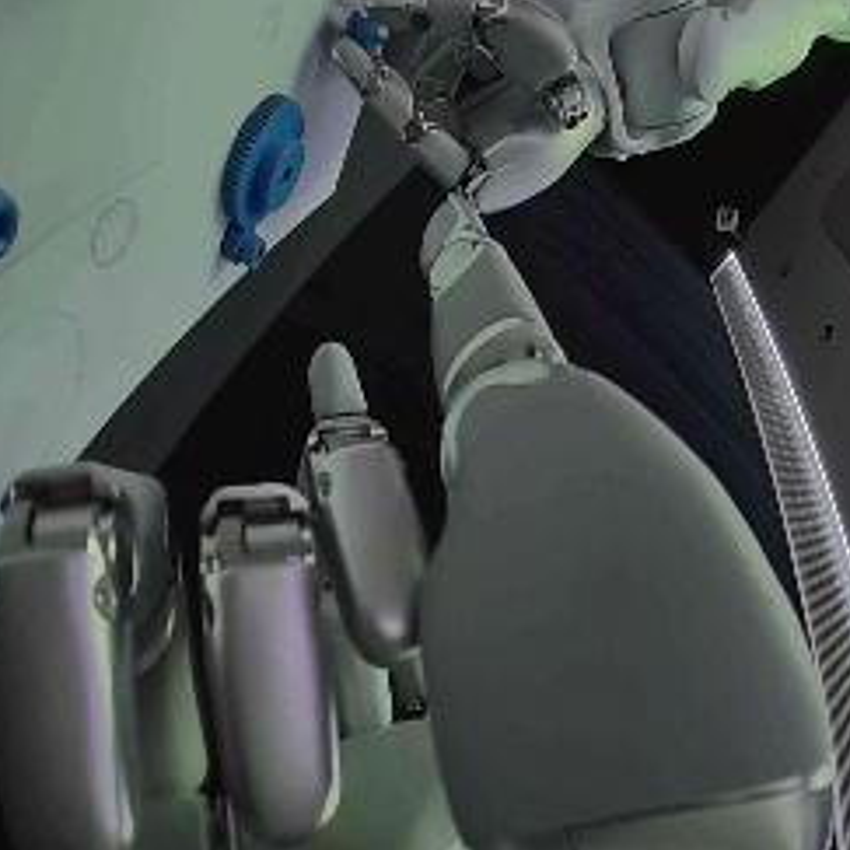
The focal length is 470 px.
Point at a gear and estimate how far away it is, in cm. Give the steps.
Pixel: (264, 166)
Opposite edges: (227, 258), (290, 99)
Span in pixels = √((290 − 227)² + (258 − 99)²) = 171 px
Real span ≈ 7.8 cm
Distance = focal length × real span ÷ span in pixels = 470 × 7.8 ÷ 171 = 21.4 cm
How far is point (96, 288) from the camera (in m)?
0.15
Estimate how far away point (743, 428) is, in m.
1.68
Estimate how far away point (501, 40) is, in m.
0.21
